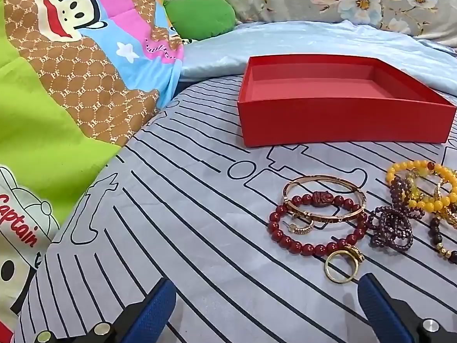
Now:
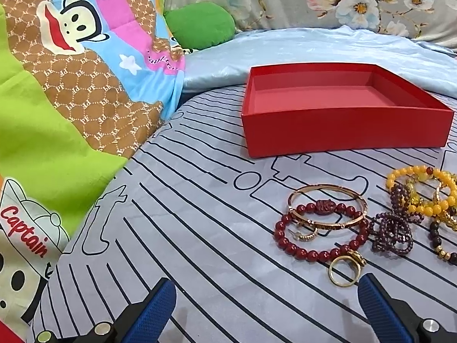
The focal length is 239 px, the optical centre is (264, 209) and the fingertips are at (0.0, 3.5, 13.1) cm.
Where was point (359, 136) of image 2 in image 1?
[359, 128]
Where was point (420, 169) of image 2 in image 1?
[421, 164]
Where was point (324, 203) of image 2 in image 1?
[321, 195]
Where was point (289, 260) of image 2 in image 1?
[283, 253]
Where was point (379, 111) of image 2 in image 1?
[380, 103]
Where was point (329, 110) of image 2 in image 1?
[328, 99]
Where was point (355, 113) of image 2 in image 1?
[355, 103]
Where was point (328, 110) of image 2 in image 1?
[327, 99]
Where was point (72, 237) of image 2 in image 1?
[62, 226]
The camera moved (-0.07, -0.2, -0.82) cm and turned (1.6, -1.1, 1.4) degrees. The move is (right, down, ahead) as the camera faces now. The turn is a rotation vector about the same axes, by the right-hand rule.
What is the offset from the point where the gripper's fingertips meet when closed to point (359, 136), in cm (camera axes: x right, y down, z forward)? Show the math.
Same point in image 1: (359, 128)
Lens distortion: too large to triangulate
Estimated depth: about 22.3 cm
Right of the camera: about 9.7 cm
Down from the camera: about -7.4 cm
From the fingertips = (right, down, depth) - fingertips = (9.7, -7.4, 22.3) - (0.0, 3.5, 13.1) = (9.7, -10.9, 9.2) cm
Between the fingers? no
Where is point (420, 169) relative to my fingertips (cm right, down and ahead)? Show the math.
Same point in image 1: (421, 164)
Lens distortion: too large to triangulate
Estimated depth: about 18.7 cm
Right of the camera: about 14.5 cm
Down from the camera: about -3.8 cm
From the fingertips = (right, down, depth) - fingertips = (14.5, -3.8, 18.7) - (0.0, 3.5, 13.1) = (14.5, -7.3, 5.6) cm
Between the fingers? no
